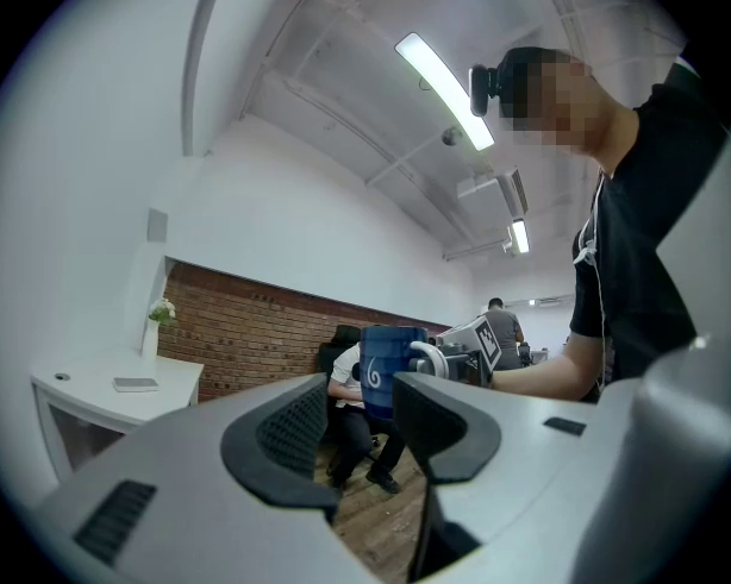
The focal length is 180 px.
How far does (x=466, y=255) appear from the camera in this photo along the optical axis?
3227 millimetres

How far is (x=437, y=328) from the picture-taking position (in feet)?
9.832

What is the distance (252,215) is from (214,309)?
767 mm

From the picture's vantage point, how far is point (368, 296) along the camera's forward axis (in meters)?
1.912

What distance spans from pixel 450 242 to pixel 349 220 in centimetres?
236.5

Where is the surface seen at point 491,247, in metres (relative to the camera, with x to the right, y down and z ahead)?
(2.245, -0.789, 2.796)

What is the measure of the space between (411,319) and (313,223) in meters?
1.798

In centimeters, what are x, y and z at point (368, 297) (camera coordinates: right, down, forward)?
(3.2, 6.4, 191.0)

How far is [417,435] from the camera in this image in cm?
7.5

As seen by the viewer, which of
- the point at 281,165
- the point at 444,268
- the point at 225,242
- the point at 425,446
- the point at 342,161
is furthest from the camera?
the point at 444,268

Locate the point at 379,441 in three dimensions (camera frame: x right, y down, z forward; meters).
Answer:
(0.137, 1.457, 1.441)

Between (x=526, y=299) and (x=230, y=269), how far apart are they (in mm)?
5147

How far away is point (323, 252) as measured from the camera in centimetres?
159.8

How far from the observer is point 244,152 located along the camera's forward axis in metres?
1.134

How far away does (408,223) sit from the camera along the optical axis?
8.657 feet

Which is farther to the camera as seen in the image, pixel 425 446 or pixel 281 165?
pixel 281 165

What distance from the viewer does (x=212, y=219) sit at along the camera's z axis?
996 mm

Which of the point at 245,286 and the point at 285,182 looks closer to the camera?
the point at 245,286

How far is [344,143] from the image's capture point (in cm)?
160.2

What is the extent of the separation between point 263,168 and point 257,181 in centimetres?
16.1

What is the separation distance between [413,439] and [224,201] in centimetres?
163.7

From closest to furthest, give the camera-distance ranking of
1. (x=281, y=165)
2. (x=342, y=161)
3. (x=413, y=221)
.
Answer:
(x=281, y=165) → (x=342, y=161) → (x=413, y=221)
